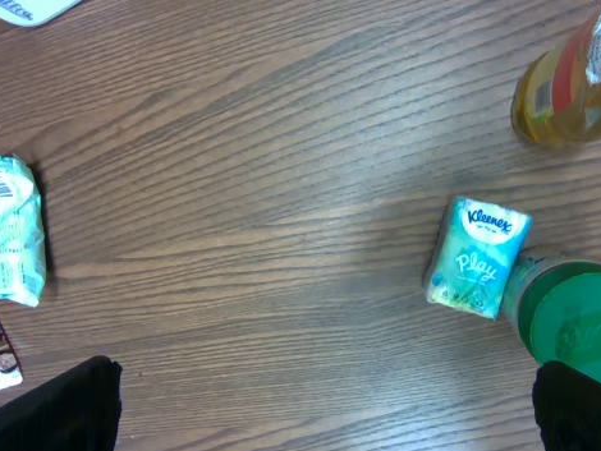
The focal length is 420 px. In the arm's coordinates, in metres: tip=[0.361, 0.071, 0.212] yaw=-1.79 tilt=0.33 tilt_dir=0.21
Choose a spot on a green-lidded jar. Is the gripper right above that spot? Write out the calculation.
Green-lidded jar: at (586, 317)
Spot straight below the gripper: (378, 238)
Gap right in the image ≈ 0.112 m
Gap up in the image ≈ -0.026 m
Image right, in the arm's axes = (cos(yaw), sin(yaw)) = (cos(-1.79), sin(-1.79)) = (-0.217, -0.976)
Image up, in the arm's axes = (-sin(yaw), cos(yaw)) = (0.976, -0.217)
Move = gap right · image right + gap up · image up = 0.112 · (-0.217, -0.976) + (-0.026) · (0.976, -0.217) = (-0.050, -0.104) m
Target = tip + move = (0.361, 0.071) + (-0.050, -0.104) = (0.311, -0.033) m
Distance to move = √((-0.050)² + (-0.104)²) = 0.115 m
Lined up (within 0.02 m)? 0.115 ≥ 0.02, so no
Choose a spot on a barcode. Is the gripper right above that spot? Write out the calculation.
Barcode: at (542, 102)
Spot straight below the gripper: (378, 238)
Gap right in the image ≈ 0.091 m
Gap up in the image ≈ 0.087 m
Image right, in the arm's axes = (cos(yaw), sin(yaw)) = (cos(-1.79), sin(-1.79)) = (-0.217, -0.976)
Image up, in the arm's axes = (-sin(yaw), cos(yaw)) = (0.976, -0.217)
Move = gap right · image right + gap up · image up = 0.091 · (-0.217, -0.976) + 0.087 · (0.976, -0.217) = (0.065, -0.108) m
Target = tip + move = (0.361, 0.071) + (0.065, -0.108) = (0.426, -0.037) m
Distance to move = √(0.065² + (-0.108)²) = 0.126 m
Lined up (within 0.02 m)? 0.126 ≥ 0.02, so no
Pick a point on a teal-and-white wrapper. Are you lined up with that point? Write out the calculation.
Teal-and-white wrapper: at (483, 230)
Spot straight below the gripper: (378, 238)
Gap right in the image ≈ 0.069 m
Gap up in the image ≈ 0.011 m
Image right, in the arm's axes = (cos(yaw), sin(yaw)) = (cos(-1.79), sin(-1.79)) = (-0.217, -0.976)
Image up, in the arm's axes = (-sin(yaw), cos(yaw)) = (0.976, -0.217)
Move = gap right · image right + gap up · image up = 0.069 · (-0.217, -0.976) + 0.011 · (0.976, -0.217) = (-0.004, -0.070) m
Target = tip + move = (0.361, 0.071) + (-0.004, -0.070) = (0.357, 0.001) m
Distance to move = √((-0.004)² + (-0.070)²) = 0.070 m
Lined up (within 0.02 m)? 0.070 ≥ 0.02, so no
